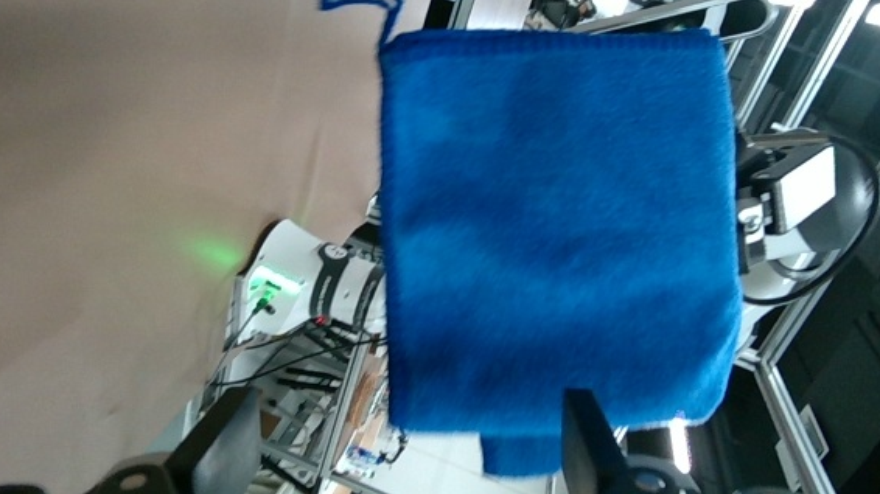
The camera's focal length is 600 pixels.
sideways and up-down end effector shift to the towel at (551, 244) (centimetres): 4.0 right; 5.0 up
the towel distance from viewpoint (centimetres): 17.3
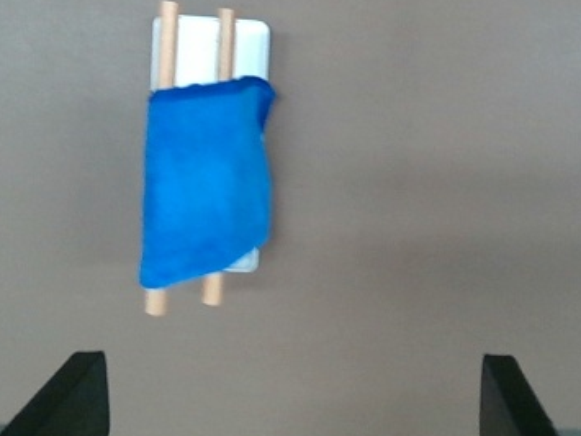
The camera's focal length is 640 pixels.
sideways and up-down end effector shift to the rods at (169, 36) (centimetres): 11.1 left; 12.0 up
the towel at (207, 181) distance from viewpoint (centimetres): 49.4
